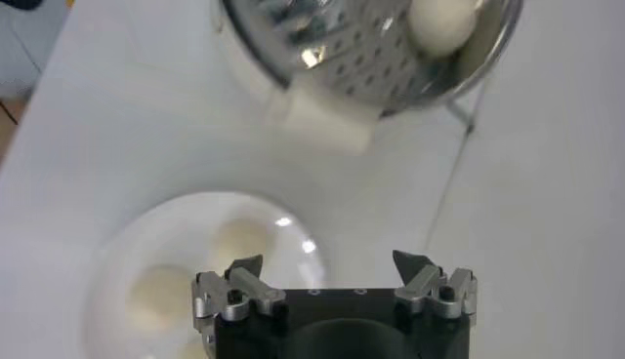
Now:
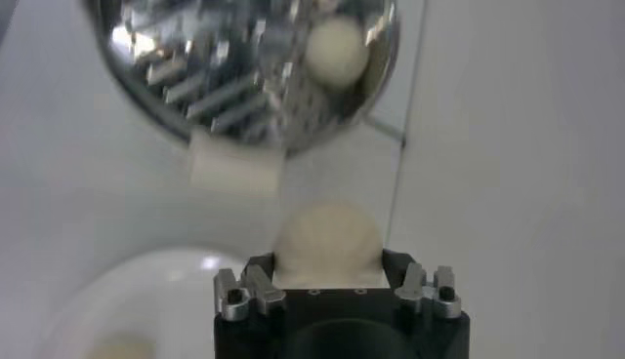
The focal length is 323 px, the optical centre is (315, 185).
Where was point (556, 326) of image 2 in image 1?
out of view
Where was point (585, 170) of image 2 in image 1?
out of view
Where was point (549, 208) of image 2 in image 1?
[579, 253]
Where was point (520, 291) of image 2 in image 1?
[529, 327]
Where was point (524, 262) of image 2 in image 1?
[541, 301]
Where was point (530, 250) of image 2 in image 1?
[550, 290]
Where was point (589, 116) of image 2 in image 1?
out of view
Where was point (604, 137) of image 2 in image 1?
out of view
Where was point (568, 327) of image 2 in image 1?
out of view
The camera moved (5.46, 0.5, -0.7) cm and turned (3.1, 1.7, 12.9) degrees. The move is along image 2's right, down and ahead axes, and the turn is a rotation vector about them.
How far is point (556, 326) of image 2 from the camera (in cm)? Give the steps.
Same point in image 1: out of view, so can't triangulate
Estimated depth ≈ 69.5 cm
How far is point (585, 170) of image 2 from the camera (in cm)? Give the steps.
Same point in image 1: out of view, so can't triangulate
Estimated depth ≈ 74.9 cm
